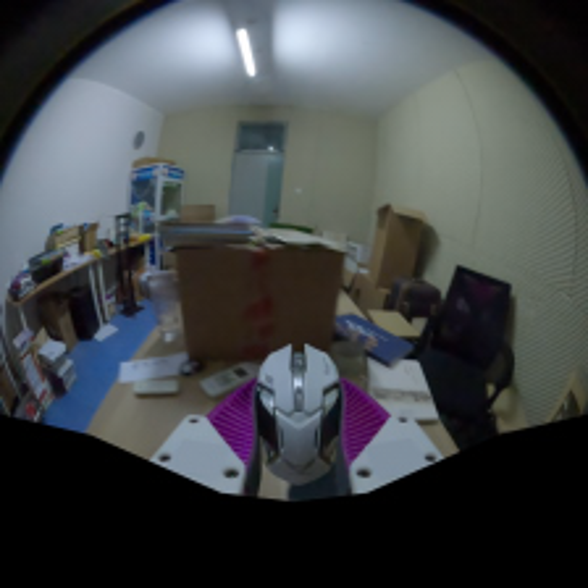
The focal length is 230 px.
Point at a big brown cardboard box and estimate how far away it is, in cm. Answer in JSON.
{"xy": [237, 303], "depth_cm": 53.9}
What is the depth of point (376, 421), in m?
0.09
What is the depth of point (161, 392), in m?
0.43
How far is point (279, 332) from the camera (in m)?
0.59
